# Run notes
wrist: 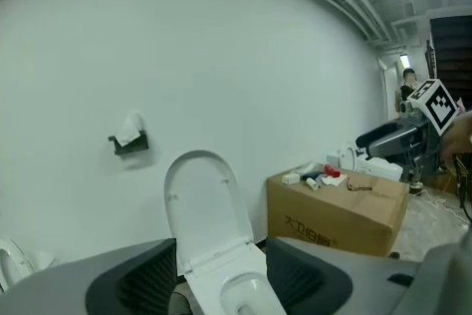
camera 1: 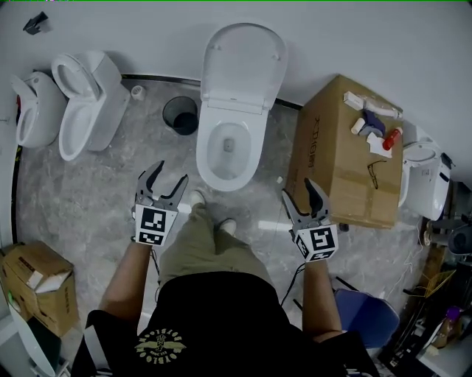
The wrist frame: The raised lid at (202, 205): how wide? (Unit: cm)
approximately 36.9 cm

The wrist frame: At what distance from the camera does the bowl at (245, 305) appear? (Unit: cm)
approximately 64.3 cm

